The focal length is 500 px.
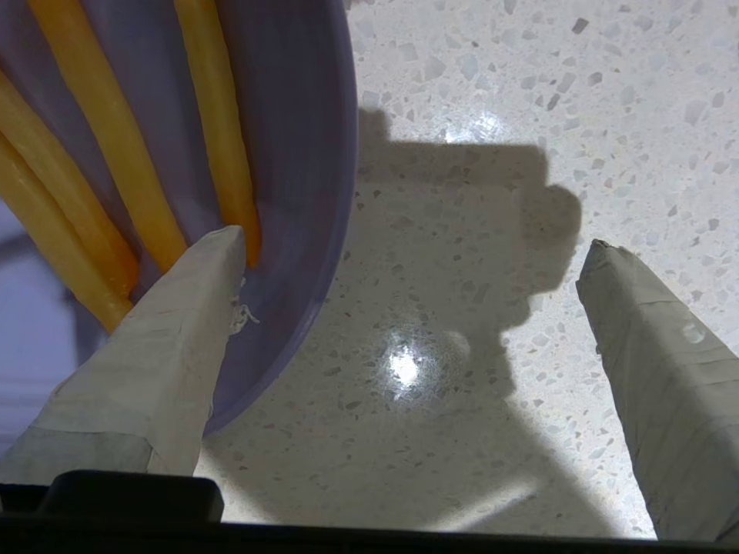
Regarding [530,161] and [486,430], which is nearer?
[530,161]

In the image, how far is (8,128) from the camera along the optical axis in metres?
0.113

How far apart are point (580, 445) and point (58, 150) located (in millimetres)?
180

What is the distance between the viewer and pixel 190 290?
0.099 meters

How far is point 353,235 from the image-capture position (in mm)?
137

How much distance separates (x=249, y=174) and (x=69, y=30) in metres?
0.048

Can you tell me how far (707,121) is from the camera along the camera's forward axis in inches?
5.00

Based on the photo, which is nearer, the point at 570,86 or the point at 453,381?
the point at 570,86

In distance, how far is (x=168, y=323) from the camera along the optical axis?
0.090 meters

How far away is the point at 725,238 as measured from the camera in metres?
0.139

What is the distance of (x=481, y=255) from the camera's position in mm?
140

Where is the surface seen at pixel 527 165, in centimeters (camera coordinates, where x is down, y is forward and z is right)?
(-2.9, 13.1, 4.2)

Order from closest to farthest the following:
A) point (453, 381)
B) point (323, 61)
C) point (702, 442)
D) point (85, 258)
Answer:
point (702, 442) → point (323, 61) → point (85, 258) → point (453, 381)

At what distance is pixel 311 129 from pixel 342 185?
0.015 meters

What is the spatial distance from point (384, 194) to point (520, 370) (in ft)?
0.236

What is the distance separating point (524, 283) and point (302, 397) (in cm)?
7.7

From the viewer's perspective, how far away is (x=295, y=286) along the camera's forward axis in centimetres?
12.2

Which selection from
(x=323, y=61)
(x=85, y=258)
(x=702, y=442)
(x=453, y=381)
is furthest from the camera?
(x=453, y=381)

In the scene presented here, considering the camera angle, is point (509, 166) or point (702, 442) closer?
point (702, 442)

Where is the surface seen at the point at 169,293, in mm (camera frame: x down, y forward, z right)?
(3, 98, -40)

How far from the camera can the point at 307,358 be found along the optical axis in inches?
6.02

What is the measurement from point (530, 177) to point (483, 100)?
2.4 cm

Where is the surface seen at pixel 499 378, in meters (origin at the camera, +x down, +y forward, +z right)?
(0.033, 0.158, 0.041)
